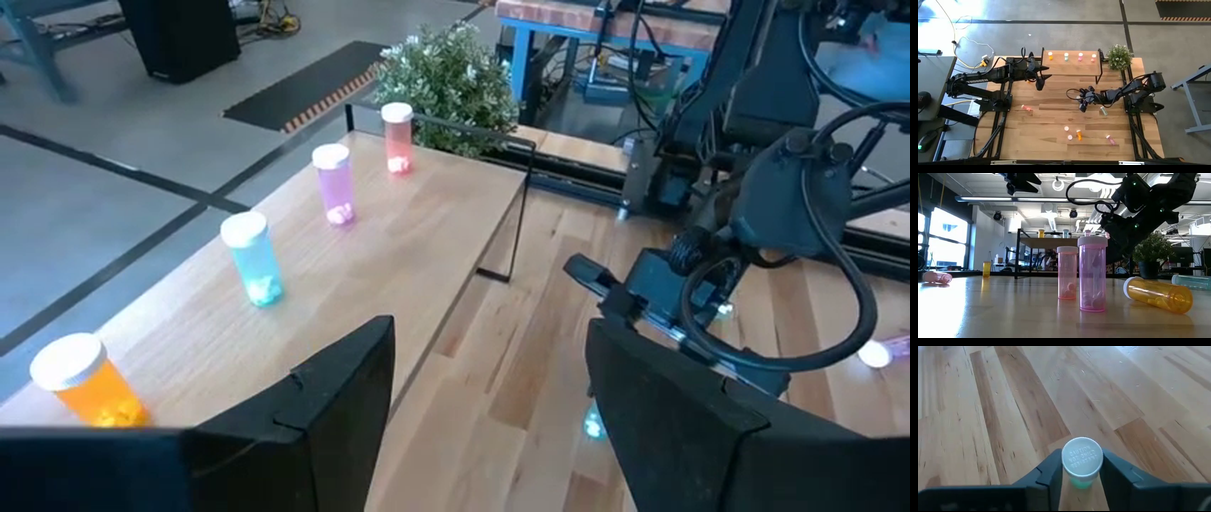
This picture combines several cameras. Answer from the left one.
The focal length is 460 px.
> Give me the range from the camera to the point at (560,149).
770 millimetres
> Give me the range from the camera to the shelf seen at (356,298).
322 millimetres
> Give me the range from the camera to the point at (48,333).
1437 millimetres
> Give me the range from the camera to the point at (131,100).
2671 millimetres
> Give me the range from the camera to the point at (170,403).
258 millimetres
> Give me the range from the camera to the point at (730,208).
296 millimetres
> Let me know the depth of the point at (693,412).
67 millimetres
